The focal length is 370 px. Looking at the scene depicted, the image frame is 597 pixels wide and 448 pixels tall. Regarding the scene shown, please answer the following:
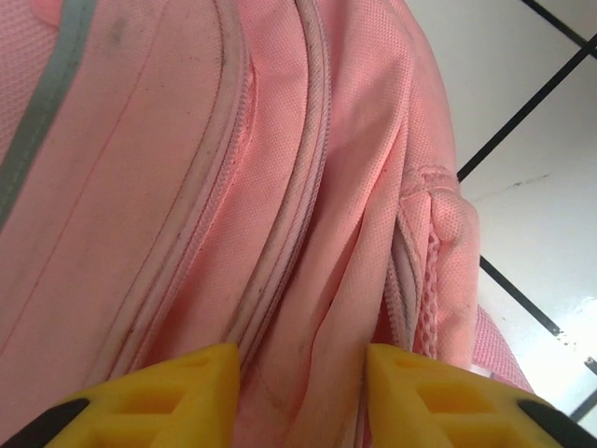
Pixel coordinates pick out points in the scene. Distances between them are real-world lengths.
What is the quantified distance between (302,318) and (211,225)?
4.0cm

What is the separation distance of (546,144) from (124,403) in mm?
180

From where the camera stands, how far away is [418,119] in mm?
110

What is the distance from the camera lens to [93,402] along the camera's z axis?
0.064 meters

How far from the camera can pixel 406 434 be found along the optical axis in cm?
6.2

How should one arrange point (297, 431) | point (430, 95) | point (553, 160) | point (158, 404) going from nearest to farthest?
point (158, 404)
point (297, 431)
point (430, 95)
point (553, 160)

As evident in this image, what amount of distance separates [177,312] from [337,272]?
5.2 centimetres

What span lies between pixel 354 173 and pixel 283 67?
43 mm

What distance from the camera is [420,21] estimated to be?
0.169 m

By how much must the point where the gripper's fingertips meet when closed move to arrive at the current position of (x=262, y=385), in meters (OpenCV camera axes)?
(-0.011, 0.013, 0.014)

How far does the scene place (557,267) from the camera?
0.505ft

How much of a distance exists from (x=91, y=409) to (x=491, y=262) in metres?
0.152

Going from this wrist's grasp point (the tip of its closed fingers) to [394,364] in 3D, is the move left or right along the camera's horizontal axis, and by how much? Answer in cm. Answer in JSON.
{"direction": "right", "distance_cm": 1.9}

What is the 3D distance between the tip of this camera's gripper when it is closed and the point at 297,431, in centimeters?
1.9

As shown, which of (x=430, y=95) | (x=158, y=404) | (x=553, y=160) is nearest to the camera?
(x=158, y=404)

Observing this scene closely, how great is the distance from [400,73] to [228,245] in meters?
0.072

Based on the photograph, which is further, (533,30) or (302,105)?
(533,30)

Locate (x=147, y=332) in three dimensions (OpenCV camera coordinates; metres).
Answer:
(-0.046, 0.033, 0.113)

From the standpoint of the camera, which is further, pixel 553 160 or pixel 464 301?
pixel 553 160

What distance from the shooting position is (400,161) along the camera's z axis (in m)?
0.104

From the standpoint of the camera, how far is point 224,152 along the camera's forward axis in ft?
0.379

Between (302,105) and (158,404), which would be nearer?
(158,404)

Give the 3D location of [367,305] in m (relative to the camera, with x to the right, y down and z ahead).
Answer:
(0.018, 0.020, 0.094)

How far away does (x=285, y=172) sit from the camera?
0.110 metres

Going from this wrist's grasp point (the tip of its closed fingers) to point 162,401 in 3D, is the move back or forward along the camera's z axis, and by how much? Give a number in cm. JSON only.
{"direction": "back", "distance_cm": 2.1}

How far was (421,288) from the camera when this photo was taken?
0.100 meters

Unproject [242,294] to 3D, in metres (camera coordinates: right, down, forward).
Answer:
(-0.016, 0.020, 0.107)
